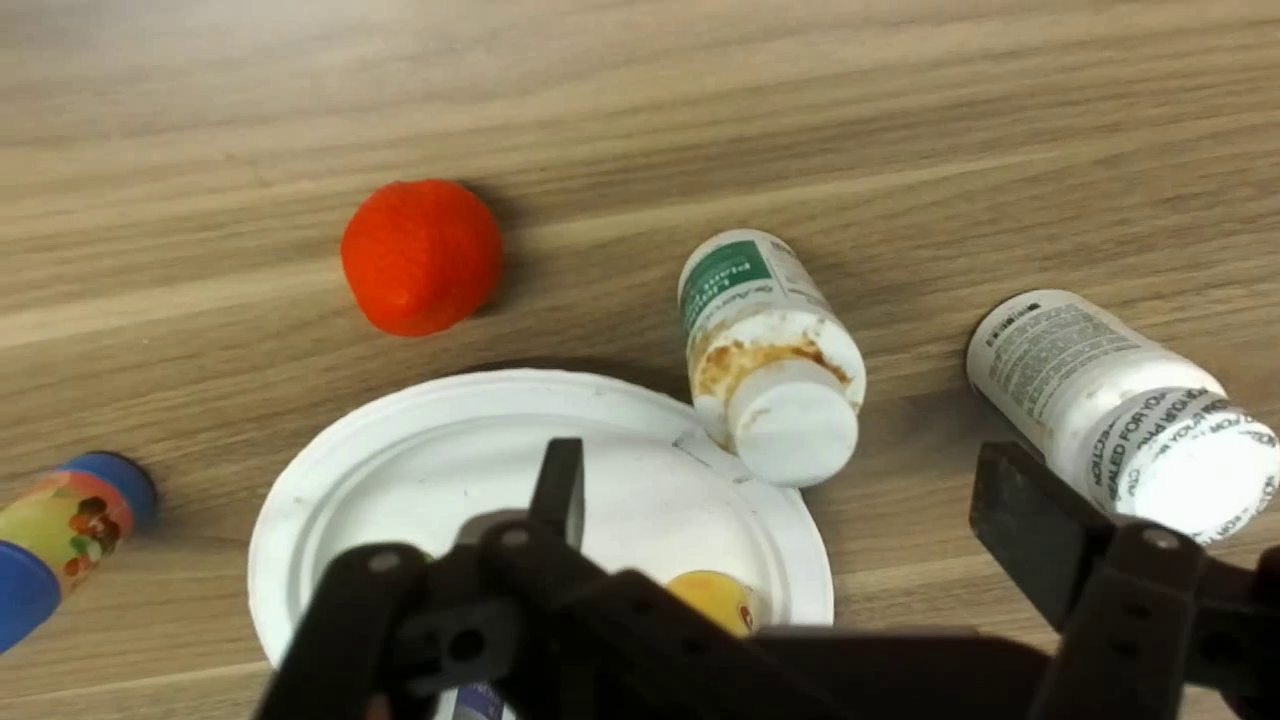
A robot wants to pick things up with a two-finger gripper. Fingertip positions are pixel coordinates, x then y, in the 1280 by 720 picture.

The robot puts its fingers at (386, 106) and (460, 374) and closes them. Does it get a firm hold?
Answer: Yes

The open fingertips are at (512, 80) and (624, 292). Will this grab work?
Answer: No

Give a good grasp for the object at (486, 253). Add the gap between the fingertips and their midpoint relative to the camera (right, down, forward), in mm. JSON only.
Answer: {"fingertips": [[339, 169], [514, 321]], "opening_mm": 65, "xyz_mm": [-63, -34, 218]}

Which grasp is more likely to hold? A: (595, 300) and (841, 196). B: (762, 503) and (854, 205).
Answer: B

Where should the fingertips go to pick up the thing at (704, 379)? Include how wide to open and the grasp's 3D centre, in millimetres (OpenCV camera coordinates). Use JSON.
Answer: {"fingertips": [[649, 401], [882, 311]], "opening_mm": 61, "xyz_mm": [30, -2, 183]}

